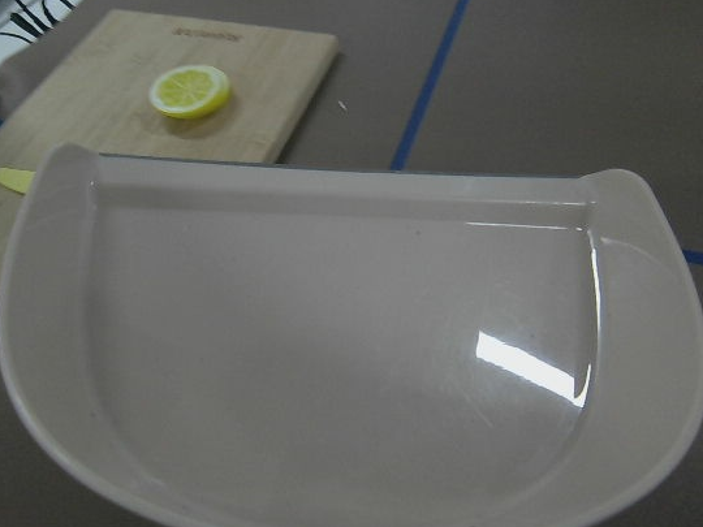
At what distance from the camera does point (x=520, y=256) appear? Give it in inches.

It's roughly 10.0 in from the lens.

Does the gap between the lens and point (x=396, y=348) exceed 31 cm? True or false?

false

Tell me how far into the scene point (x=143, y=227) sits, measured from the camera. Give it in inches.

About 9.8 in.

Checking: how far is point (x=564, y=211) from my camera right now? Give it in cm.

That's 26.5 cm.

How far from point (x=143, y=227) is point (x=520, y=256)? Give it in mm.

roughly 157 mm

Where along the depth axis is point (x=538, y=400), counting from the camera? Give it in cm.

The camera is 22.2 cm from point (x=538, y=400).

